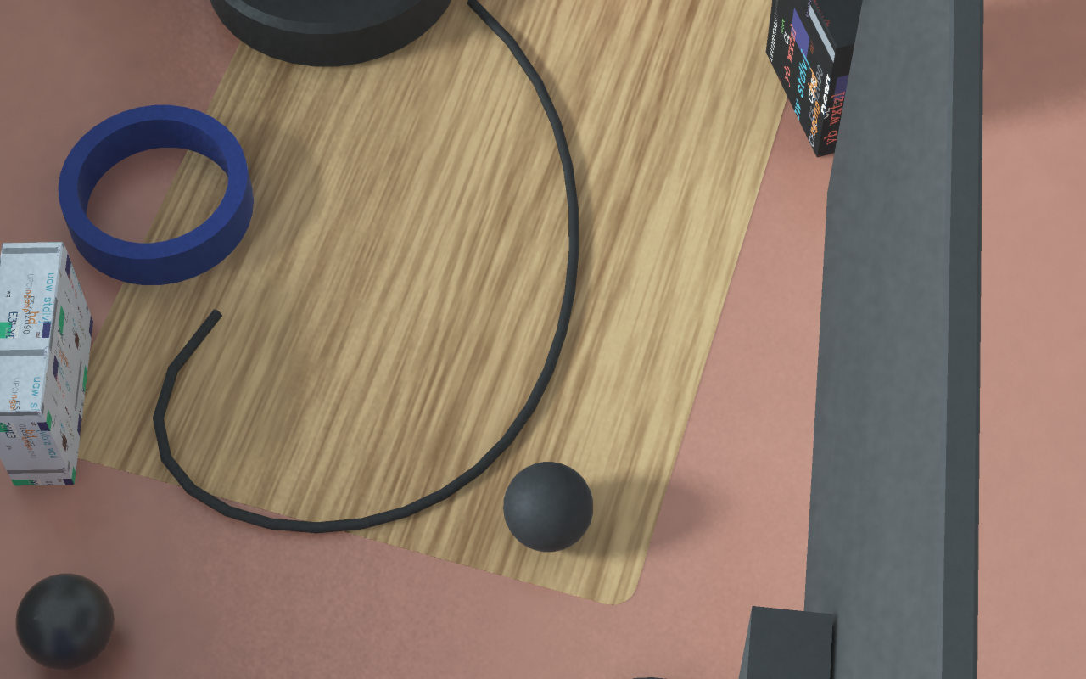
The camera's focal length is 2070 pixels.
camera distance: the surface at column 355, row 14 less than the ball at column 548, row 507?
No
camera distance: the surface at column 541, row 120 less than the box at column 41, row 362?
No
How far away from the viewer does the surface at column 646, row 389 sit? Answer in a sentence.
From where the picture was taken, the surface at column 646, row 389 is about 1003 millimeters away.
